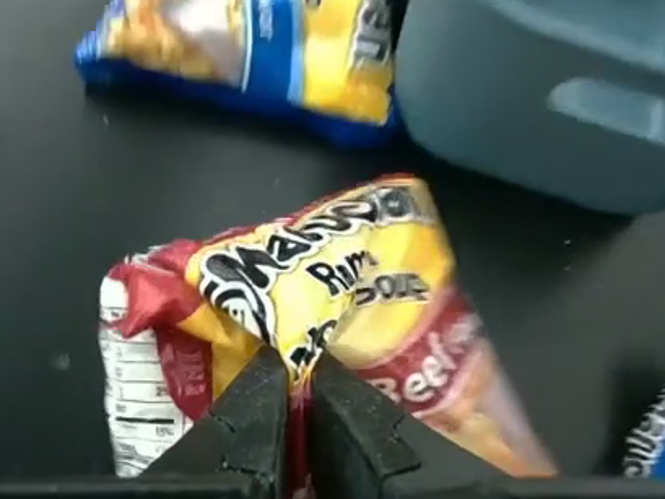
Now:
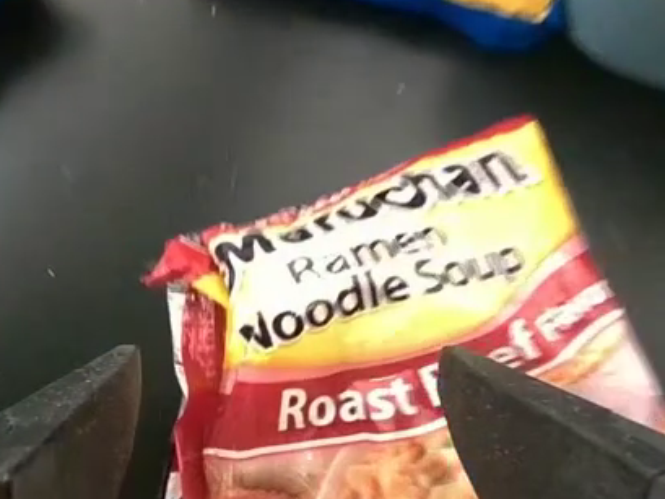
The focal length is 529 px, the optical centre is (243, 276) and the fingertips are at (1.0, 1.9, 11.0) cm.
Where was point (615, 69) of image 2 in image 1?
[446, 159]
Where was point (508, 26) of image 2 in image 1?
[358, 129]
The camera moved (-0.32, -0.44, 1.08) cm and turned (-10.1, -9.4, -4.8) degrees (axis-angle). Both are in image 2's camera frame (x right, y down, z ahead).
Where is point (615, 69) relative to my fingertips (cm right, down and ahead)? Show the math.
Match in image 1: (446, 159)
Lens distortion: small, but the point shifts too little to triangulate reliably
Depth by eye ≈ 16.0 cm
Right of the camera ≈ 11.4 cm
Down from the camera ≈ -6.4 cm
Offset = (right, down, depth) - fingertips = (11.4, -6.4, 16.0) - (1.0, 1.9, 11.0) = (10.4, -8.3, 5.0) cm
Between the fingers? no
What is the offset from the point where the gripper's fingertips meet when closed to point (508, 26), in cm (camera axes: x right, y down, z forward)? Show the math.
Match in image 1: (358, 129)
Lens distortion: small, but the point shifts too little to triangulate reliably
Depth by eye ≈ 16.0 cm
Right of the camera ≈ 8.1 cm
Down from the camera ≈ -7.7 cm
Offset = (right, down, depth) - fingertips = (8.1, -7.7, 16.0) - (1.0, 1.9, 11.0) = (7.1, -9.6, 5.0) cm
Between the fingers? no
